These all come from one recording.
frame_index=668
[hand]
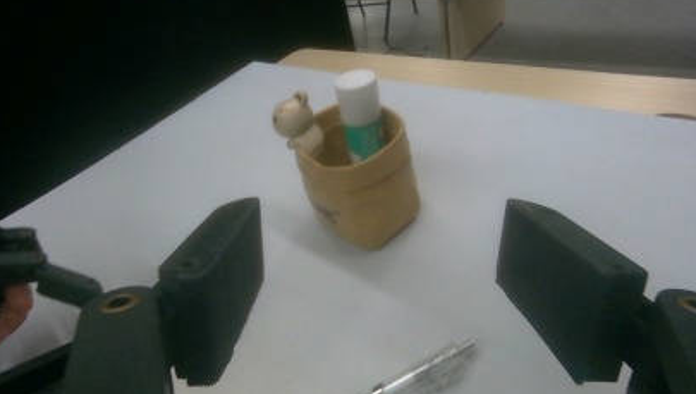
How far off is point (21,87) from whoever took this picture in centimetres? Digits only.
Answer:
82.5
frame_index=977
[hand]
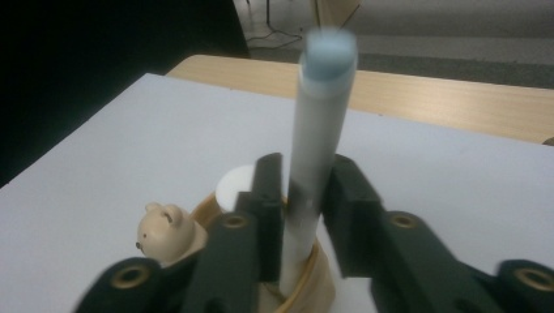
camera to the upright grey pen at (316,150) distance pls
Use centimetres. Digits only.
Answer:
7.6
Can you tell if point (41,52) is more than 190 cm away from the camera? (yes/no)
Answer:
No.
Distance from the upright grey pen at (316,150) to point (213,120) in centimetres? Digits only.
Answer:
28.7
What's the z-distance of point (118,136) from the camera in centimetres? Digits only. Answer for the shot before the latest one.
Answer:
98.7
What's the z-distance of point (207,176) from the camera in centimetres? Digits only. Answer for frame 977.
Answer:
28.4
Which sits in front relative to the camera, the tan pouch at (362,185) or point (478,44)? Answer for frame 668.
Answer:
tan pouch at (362,185)
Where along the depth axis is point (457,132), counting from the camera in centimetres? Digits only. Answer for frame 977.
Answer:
24.6
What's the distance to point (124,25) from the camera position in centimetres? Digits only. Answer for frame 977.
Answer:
92.1
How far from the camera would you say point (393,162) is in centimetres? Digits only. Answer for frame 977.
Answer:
24.1
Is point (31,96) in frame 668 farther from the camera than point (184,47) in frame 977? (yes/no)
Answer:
No.
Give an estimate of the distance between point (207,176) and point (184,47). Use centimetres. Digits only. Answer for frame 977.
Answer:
98.6
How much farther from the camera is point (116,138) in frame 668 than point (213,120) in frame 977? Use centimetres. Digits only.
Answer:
64.0
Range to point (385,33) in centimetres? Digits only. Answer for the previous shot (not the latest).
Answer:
225.1
